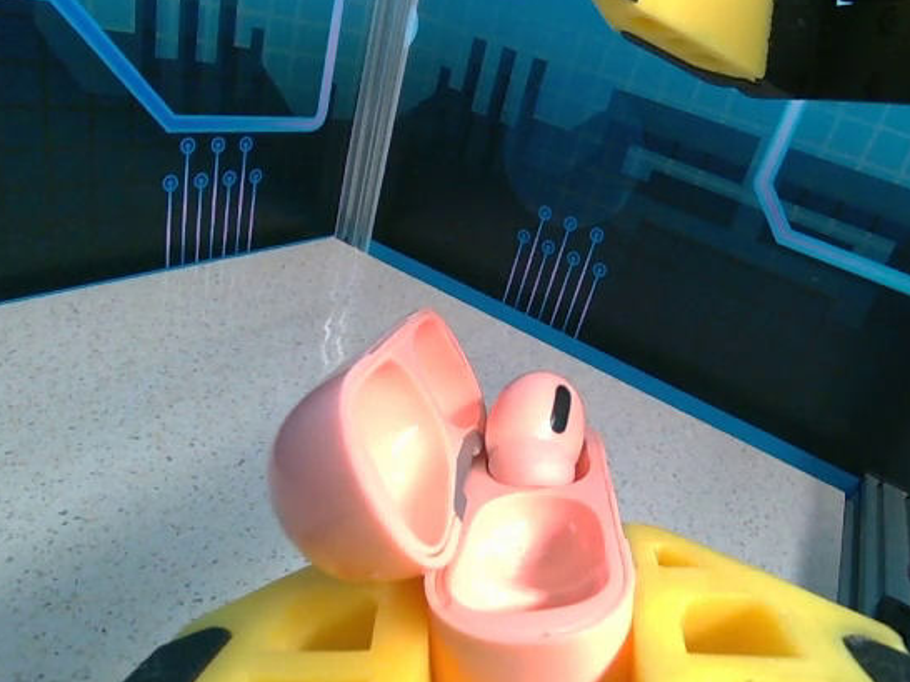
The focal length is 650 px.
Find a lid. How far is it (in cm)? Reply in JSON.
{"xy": [364, 466], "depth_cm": 5.6}
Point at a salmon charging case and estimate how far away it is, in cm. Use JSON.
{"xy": [385, 492], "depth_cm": 5.8}
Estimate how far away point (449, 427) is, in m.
0.089
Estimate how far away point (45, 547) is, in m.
0.362
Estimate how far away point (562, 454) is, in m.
0.088
